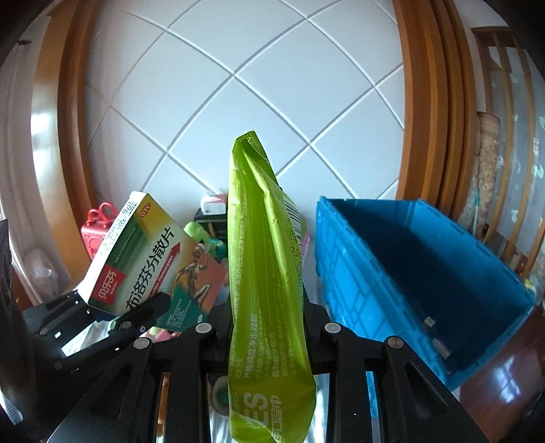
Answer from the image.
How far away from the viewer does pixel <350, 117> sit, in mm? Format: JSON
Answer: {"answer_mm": 744}
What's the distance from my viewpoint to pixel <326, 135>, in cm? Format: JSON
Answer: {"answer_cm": 78.3}
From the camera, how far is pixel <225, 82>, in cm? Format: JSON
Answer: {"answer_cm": 65.7}
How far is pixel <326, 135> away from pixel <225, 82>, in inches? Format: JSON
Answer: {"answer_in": 18.2}
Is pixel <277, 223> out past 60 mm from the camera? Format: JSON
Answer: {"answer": true}
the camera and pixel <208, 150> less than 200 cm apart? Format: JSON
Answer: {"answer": true}
